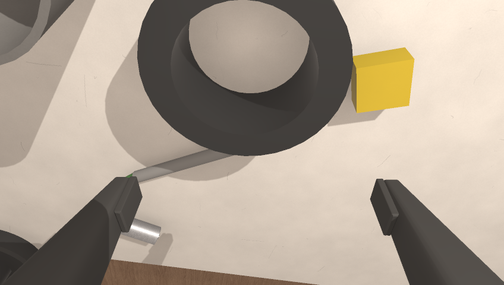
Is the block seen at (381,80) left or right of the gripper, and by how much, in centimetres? right 7.7 centimetres
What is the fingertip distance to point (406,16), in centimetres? 15.3 centimetres
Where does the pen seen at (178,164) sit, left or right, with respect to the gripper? left
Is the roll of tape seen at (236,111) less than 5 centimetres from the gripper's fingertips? no
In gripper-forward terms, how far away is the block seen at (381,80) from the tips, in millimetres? 107 millimetres
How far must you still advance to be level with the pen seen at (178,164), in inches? 4.8 inches
